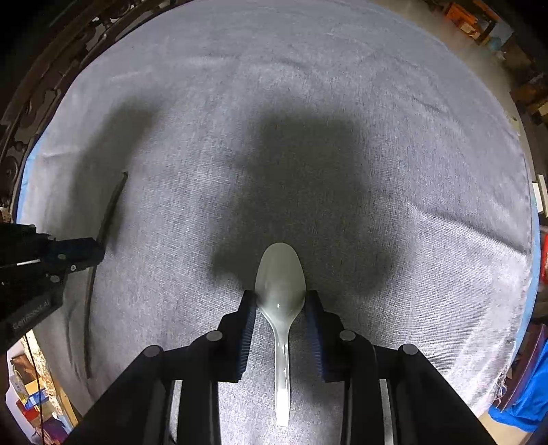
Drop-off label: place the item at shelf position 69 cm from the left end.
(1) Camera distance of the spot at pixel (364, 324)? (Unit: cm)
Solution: Roughly 13.8 centimeters.
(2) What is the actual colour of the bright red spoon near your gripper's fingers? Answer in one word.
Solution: White
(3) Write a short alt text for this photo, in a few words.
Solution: Robot gripper above a pale spoon on grey cloth
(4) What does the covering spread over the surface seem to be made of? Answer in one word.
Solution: Fabric
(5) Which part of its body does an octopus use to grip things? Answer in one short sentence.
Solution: An octopus grips things with the suckers on its arms.
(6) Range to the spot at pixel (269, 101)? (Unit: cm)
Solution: Roughly 14.8 centimeters.
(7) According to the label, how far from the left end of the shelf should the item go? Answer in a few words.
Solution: 69 cm
